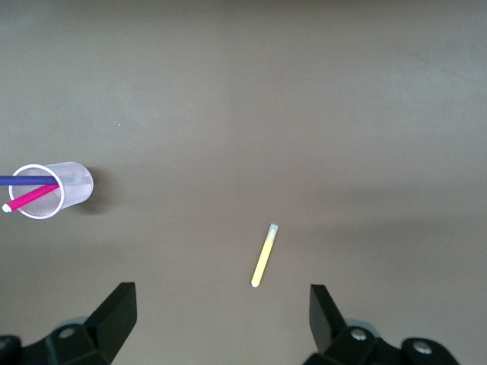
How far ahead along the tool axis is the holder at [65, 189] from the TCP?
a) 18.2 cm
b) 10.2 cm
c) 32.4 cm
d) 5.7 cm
c) 32.4 cm
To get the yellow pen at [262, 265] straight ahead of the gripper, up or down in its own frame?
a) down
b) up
a) down
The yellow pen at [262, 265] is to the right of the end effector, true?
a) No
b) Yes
b) Yes
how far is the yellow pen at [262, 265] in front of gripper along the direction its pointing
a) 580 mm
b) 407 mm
b) 407 mm
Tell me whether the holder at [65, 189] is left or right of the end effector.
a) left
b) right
a) left
